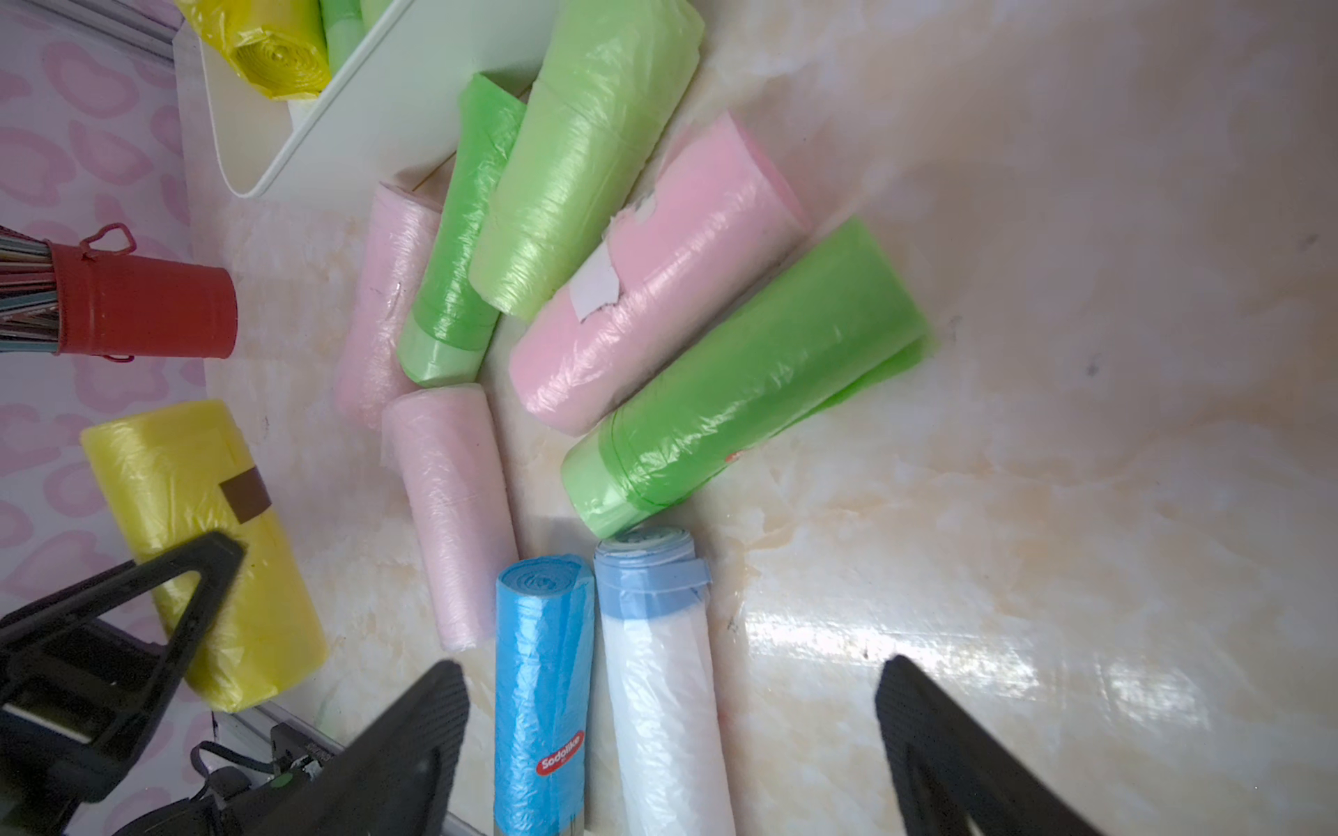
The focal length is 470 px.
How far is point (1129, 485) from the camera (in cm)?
13.9
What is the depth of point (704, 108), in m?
0.203
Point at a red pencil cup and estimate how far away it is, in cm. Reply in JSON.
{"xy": [136, 306], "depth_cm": 43.4}
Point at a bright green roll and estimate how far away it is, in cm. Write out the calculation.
Pixel: (620, 62)
Opposite edges: (521, 129), (639, 172)
Span in the image = sqrt((639 - 521)^2 + (172 - 129)^2) = 126 px
Physical span ≈ 5.0 cm
Depth = focal length * physical span / span in the image = 470 * 5.0 / 126 = 18.7 cm
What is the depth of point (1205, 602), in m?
0.133
